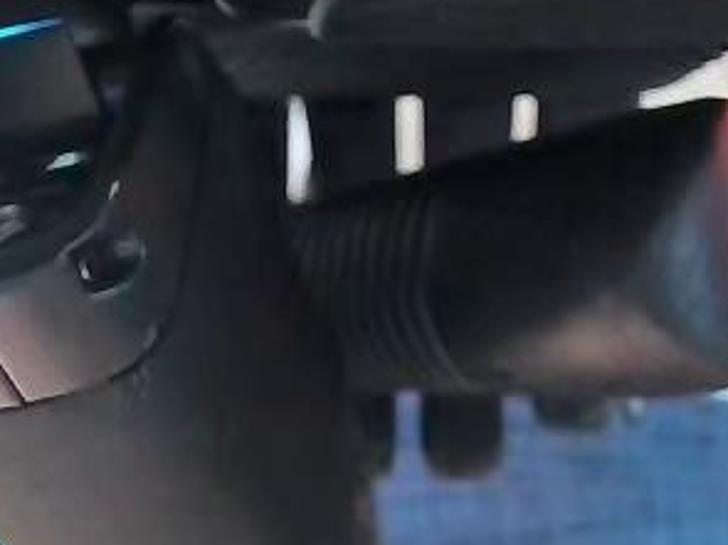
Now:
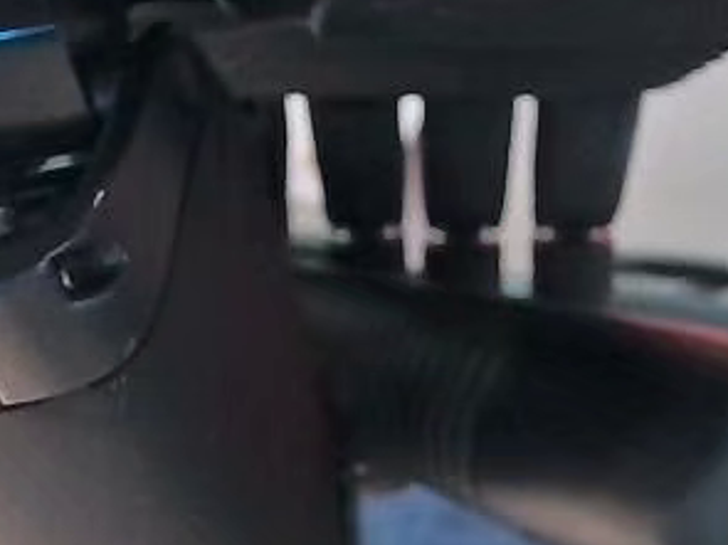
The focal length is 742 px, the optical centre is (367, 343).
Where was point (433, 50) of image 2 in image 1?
on the gripper
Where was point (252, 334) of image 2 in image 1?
on the gripper
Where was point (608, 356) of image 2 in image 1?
moved
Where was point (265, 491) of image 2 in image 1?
on the gripper
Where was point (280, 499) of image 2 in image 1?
on the gripper
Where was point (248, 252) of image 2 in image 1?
on the gripper
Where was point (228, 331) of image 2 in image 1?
on the gripper
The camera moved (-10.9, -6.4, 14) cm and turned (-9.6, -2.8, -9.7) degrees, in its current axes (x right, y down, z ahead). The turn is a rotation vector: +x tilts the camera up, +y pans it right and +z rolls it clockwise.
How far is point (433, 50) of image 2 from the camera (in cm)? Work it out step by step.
In image 1: it moves with the camera, so can't triangulate
Depth ≈ 7.0 cm
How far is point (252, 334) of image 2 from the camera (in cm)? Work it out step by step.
In image 1: it moves with the camera, so can't triangulate
Depth ≈ 7.2 cm
